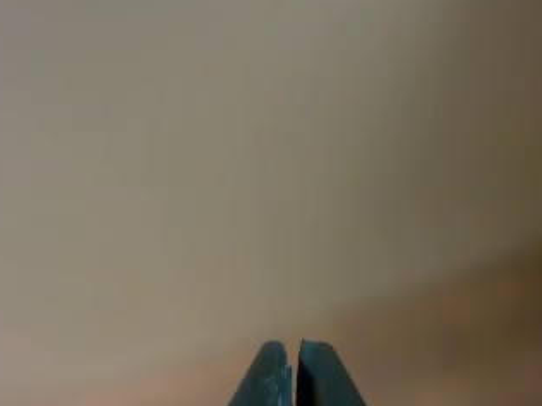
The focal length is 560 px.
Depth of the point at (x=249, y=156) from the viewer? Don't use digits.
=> Fifty-eight centimetres.
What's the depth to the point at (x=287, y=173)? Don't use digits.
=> Sixty centimetres.
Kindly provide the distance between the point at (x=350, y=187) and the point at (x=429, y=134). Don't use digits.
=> Eleven centimetres.
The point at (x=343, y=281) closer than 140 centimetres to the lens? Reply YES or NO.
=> YES.
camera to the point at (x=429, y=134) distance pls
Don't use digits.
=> Sixty-one centimetres.
